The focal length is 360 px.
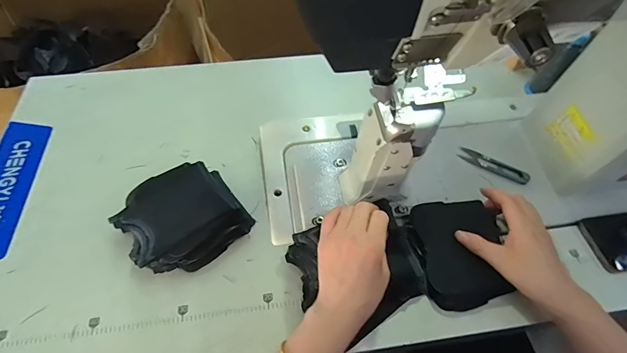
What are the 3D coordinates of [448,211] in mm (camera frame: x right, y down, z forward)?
(175, 46, 469)

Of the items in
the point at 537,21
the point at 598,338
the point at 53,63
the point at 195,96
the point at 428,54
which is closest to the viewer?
the point at 537,21

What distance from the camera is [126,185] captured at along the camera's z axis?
0.53 meters

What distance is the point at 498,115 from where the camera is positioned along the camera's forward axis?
0.60 meters

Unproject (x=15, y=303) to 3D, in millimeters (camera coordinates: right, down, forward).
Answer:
(-352, 150, 429)

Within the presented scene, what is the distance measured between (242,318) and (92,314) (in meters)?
0.17

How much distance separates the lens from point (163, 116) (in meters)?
0.61

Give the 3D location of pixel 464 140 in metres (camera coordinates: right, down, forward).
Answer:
(0.276, -0.065, 0.662)

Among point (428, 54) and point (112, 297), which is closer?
point (428, 54)

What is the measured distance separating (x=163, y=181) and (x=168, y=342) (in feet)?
0.65

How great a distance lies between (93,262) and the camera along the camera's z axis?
17.95 inches

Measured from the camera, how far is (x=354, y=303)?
0.35 meters

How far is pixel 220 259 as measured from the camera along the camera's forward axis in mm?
467

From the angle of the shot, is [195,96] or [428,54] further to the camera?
[195,96]

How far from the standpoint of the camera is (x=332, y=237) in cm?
38.1

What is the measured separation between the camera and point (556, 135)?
50.3 centimetres

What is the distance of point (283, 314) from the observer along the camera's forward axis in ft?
1.39

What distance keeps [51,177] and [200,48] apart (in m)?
0.76

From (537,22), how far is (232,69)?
0.53 metres

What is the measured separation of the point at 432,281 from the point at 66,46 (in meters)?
1.27

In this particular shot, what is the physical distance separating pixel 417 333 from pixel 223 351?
301mm

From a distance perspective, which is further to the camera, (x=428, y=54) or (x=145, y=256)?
(x=145, y=256)

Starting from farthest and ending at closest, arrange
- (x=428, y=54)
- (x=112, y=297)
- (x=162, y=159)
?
1. (x=162, y=159)
2. (x=112, y=297)
3. (x=428, y=54)
